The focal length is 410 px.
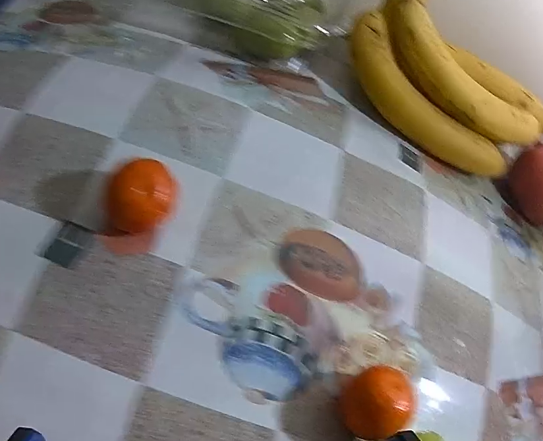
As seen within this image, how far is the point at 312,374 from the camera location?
18.7 centimetres

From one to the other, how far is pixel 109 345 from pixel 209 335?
0.047 metres

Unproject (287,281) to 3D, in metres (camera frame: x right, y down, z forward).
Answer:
(0.009, 0.032, 0.210)

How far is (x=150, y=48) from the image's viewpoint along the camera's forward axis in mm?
279

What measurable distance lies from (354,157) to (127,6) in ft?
0.767

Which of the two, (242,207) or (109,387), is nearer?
(109,387)

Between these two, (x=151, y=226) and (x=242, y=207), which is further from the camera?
(x=242, y=207)

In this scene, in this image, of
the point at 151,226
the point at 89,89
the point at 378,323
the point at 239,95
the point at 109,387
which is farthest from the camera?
the point at 239,95

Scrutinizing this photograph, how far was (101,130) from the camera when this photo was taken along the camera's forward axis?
0.223m

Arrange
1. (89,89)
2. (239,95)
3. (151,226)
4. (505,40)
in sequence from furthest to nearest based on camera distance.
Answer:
(505,40) → (239,95) → (89,89) → (151,226)

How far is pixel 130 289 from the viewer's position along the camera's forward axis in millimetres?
181

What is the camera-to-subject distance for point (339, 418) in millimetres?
179

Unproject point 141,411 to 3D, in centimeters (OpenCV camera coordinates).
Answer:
(-5.5, 8.1, 15.3)

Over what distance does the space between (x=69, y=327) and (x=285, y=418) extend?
0.110m

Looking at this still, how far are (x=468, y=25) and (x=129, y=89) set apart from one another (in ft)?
1.069

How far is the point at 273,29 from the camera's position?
0.280 m

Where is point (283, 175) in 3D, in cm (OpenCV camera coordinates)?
(0.8, -2.7, 24.5)

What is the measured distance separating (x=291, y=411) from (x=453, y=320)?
12.4 centimetres

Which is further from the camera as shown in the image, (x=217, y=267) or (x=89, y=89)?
(x=89, y=89)

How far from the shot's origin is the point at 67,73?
0.240m

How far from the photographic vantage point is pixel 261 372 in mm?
180

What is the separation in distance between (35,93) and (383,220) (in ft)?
0.780

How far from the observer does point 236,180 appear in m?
0.233
